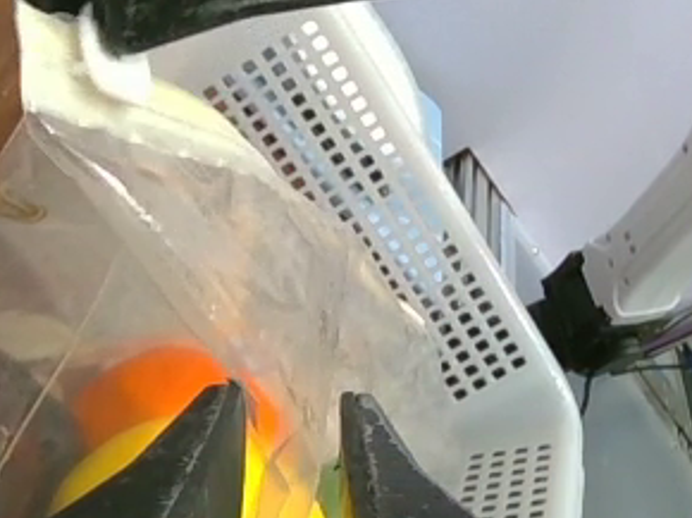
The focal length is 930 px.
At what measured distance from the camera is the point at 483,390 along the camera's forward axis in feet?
1.92

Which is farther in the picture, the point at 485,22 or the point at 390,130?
the point at 485,22

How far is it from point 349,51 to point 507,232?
489 mm

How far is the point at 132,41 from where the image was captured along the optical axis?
12.8 centimetres

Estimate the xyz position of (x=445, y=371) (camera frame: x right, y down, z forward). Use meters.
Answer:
(0.062, 0.071, 0.589)

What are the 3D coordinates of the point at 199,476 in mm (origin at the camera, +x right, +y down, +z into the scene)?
(-17, 25, 108)

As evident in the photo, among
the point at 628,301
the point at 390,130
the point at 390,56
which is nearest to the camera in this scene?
the point at 390,130

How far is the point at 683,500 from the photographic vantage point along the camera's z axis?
114.0cm

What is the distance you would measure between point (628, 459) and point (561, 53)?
0.44m

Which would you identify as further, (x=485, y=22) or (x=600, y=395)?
(x=600, y=395)

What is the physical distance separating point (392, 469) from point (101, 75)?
7.1 cm

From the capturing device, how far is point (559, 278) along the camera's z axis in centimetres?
72.2

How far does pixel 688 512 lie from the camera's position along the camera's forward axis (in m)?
1.13

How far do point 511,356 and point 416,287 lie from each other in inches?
2.90

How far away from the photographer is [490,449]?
56.7 cm

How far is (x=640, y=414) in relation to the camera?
1.15 m

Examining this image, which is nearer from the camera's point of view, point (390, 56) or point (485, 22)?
point (390, 56)

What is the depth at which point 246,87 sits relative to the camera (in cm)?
55.1

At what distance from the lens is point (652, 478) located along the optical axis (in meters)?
1.06

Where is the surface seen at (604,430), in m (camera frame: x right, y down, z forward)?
(0.275, 0.182, 0.988)

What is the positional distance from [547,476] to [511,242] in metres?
0.49

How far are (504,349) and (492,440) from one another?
5.6 cm

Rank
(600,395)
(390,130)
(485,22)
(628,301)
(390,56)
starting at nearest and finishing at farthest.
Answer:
(390,130), (628,301), (390,56), (485,22), (600,395)
